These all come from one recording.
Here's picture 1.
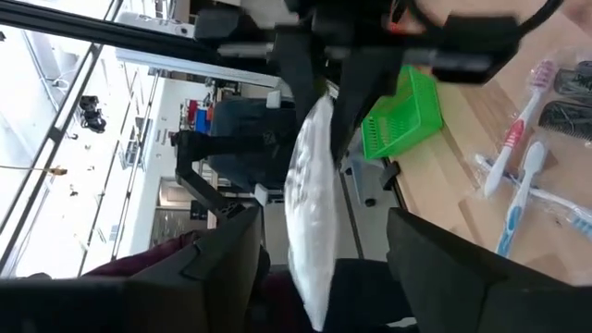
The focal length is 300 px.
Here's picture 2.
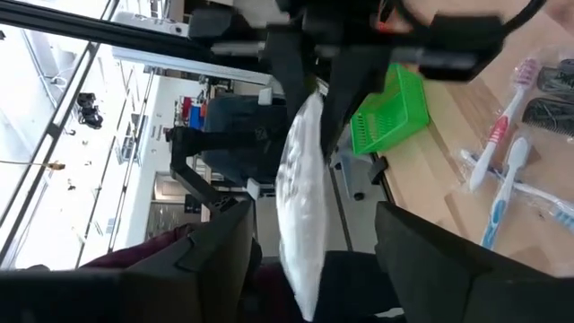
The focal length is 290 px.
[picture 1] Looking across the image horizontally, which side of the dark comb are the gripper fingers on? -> left
